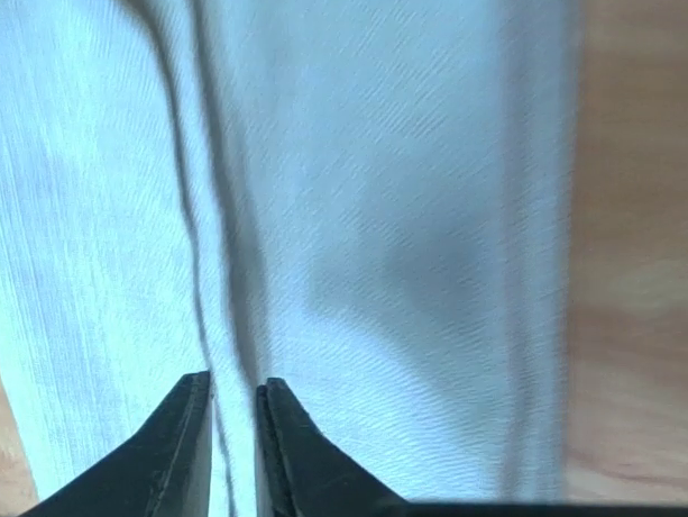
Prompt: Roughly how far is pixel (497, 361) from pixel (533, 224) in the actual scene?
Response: 0.033 meters.

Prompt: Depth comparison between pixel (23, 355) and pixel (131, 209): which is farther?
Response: Pixel (23, 355).

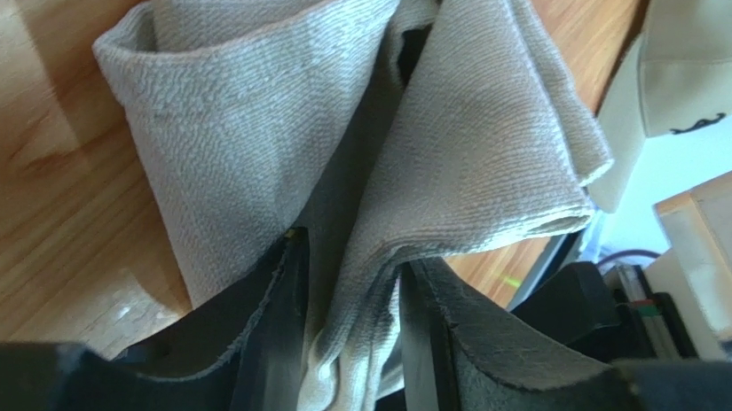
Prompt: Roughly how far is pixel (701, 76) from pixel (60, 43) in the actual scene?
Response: 0.469 meters.

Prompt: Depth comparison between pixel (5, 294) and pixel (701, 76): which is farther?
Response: Pixel (701, 76).

